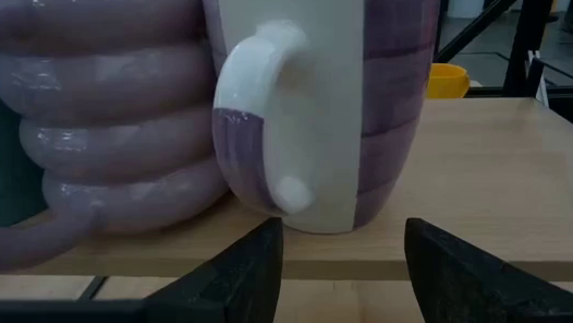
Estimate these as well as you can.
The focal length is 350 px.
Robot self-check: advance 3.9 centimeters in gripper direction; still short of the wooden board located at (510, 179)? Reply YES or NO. YES
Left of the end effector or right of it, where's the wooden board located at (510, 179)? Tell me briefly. That's right.
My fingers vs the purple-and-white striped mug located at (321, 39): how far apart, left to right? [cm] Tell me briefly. 1 centimeter left, roughly.
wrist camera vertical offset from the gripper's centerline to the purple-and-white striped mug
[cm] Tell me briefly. Move 6 centimeters up.
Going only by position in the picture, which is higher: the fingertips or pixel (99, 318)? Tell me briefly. In the picture, the fingertips appear higher than pixel (99, 318).
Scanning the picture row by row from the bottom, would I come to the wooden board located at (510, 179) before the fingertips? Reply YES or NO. NO.
